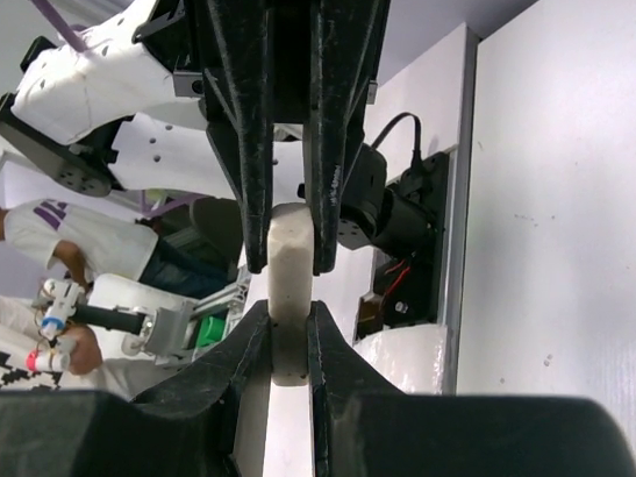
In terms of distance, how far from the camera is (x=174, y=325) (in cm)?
106.0

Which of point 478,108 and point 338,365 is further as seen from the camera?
point 478,108

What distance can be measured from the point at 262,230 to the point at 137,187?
14.16 inches

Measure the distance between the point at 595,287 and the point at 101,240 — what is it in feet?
8.222

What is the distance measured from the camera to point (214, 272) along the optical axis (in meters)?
2.865

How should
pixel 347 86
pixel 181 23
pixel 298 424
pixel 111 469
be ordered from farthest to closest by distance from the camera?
1. pixel 298 424
2. pixel 181 23
3. pixel 347 86
4. pixel 111 469

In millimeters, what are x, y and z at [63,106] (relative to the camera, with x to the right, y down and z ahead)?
(-197, -102, 350)

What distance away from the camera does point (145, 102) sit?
1.072ft

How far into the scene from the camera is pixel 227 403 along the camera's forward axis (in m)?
0.072

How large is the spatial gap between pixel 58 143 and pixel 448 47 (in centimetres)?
47.5

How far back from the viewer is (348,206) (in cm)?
40.0

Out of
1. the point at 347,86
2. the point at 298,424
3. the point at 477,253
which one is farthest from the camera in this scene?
the point at 298,424

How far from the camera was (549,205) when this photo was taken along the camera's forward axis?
0.384 m

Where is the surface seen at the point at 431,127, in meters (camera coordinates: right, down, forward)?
(0.139, -0.135, 0.562)

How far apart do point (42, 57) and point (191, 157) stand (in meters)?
0.139

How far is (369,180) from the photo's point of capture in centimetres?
41.9

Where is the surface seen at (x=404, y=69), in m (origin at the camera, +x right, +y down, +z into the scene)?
(0.126, -0.248, 0.677)

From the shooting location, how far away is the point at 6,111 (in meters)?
0.364

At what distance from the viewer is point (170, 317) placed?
1.063m

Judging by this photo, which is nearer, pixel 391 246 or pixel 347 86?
pixel 347 86

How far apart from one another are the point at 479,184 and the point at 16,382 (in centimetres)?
109.0

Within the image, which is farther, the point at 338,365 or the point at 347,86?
the point at 347,86

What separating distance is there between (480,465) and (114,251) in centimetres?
267.5
